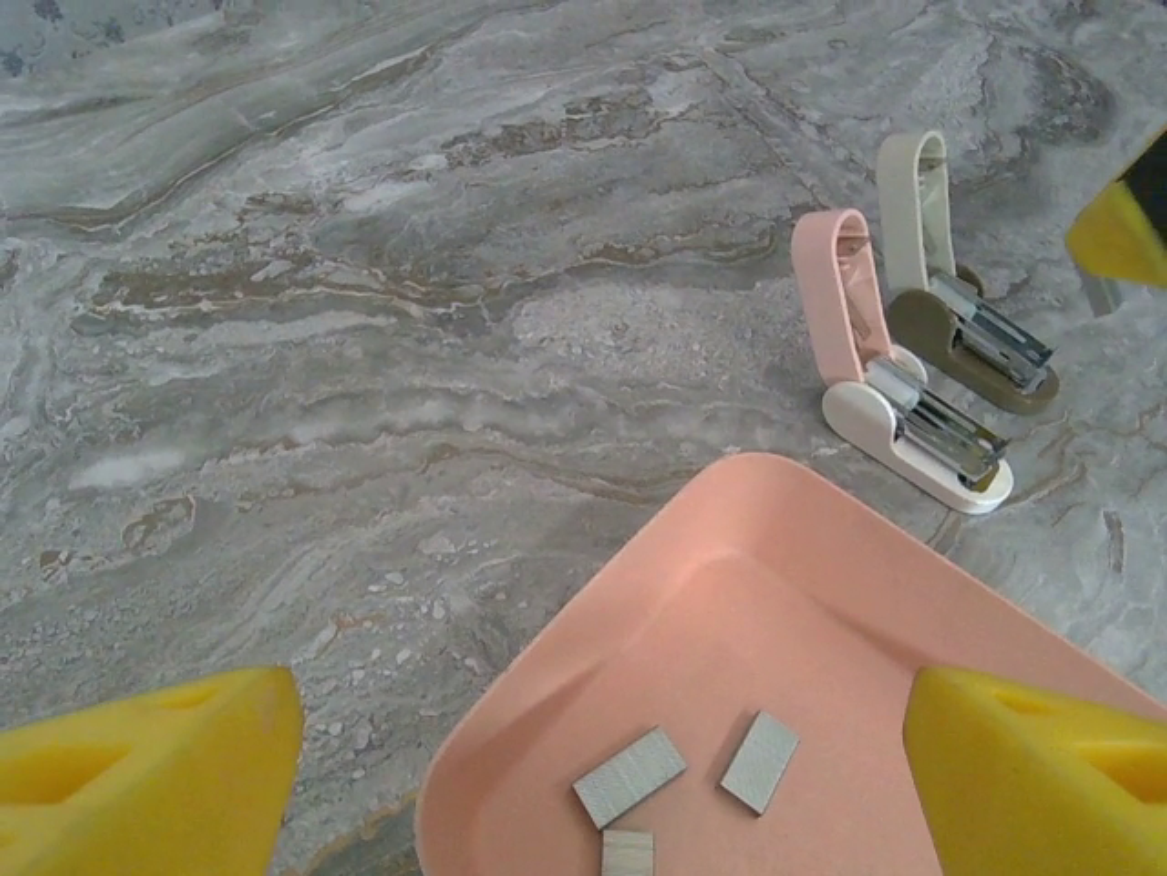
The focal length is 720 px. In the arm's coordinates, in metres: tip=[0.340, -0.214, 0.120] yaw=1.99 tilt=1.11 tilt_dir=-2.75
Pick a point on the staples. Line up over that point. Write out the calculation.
Staples: pixel (629, 774)
Going straight down, the gripper lands at: (583, 838)
Gap right in the image ≈ 0.011 m
Gap up in the image ≈ 0.013 m
Image right, in the arm's axes = (cos(yaw), sin(yaw)) = (cos(1.99), sin(1.99)) = (-0.407, 0.913)
Image up, in the arm's axes = (-sin(yaw), cos(yaw)) = (-0.913, -0.407)
Move = gap right * image right + gap up * image up = 0.011 * (-0.407, 0.913) + 0.013 * (-0.913, -0.407) = (-0.016, 0.005) m
New position = tip + move = (0.340, -0.214) + (-0.016, 0.005) = (0.324, -0.209) m
Length of the move = sqrt((-0.016)^2 + 0.005^2) = 0.017 m
Lined up to begin with (within 0.02 m)? 0.017 < 0.02, so yes
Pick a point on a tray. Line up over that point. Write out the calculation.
Tray: pixel (819, 604)
Going straight down, the gripper lands at: (583, 838)
Gap right in the image ≈ 0.070 m
Gap up in the image ≈ 0.062 m
Image right, in the arm's axes = (cos(yaw), sin(yaw)) = (cos(1.99), sin(1.99)) = (-0.407, 0.913)
Image up, in the arm's axes = (-sin(yaw), cos(yaw)) = (-0.913, -0.407)
Move = gap right * image right + gap up * image up = 0.070 * (-0.407, 0.913) + 0.062 * (-0.913, -0.407) = (-0.085, 0.039) m
New position = tip + move = (0.340, -0.214) + (-0.085, 0.039) = (0.255, -0.175) m
Length of the move = sqrt((-0.085)^2 + 0.039^2) = 0.094 m
Lined up to begin with (within 0.02 m)? 0.094 >= 0.02, so no
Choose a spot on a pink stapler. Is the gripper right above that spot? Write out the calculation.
Pink stapler: pixel (896, 393)
Going straight down, the gripper lands at: (583, 838)
Gap right in the image ≈ 0.104 m
Gap up in the image ≈ 0.130 m
Image right, in the arm's axes = (cos(yaw), sin(yaw)) = (cos(1.99), sin(1.99)) = (-0.407, 0.913)
Image up, in the arm's axes = (-sin(yaw), cos(yaw)) = (-0.913, -0.407)
Move = gap right * image right + gap up * image up = 0.104 * (-0.407, 0.913) + 0.130 * (-0.913, -0.407) = (-0.161, 0.042) m
New position = tip + move = (0.340, -0.214) + (-0.161, 0.042) = (0.179, -0.172) m
Length of the move = sqrt((-0.161)^2 + 0.042^2) = 0.166 m
Lined up (within 0.02 m)? 0.166 >= 0.02, so no
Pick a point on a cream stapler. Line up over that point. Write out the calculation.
Cream stapler: pixel (956, 292)
Going straight down, the gripper lands at: (583, 838)
Gap right in the image ≈ 0.138 m
Gap up in the image ≈ 0.178 m
Image right, in the arm's axes = (cos(yaw), sin(yaw)) = (cos(1.99), sin(1.99)) = (-0.407, 0.913)
Image up, in the arm's axes = (-sin(yaw), cos(yaw)) = (-0.913, -0.407)
Move = gap right * image right + gap up * image up = 0.138 * (-0.407, 0.913) + 0.178 * (-0.913, -0.407) = (-0.219, 0.054) m
New position = tip + move = (0.340, -0.214) + (-0.219, 0.054) = (0.121, -0.160) m
Length of the move = sqrt((-0.219)^2 + 0.054^2) = 0.226 m
Lined up to begin with (within 0.02 m)? 0.226 >= 0.02, so no
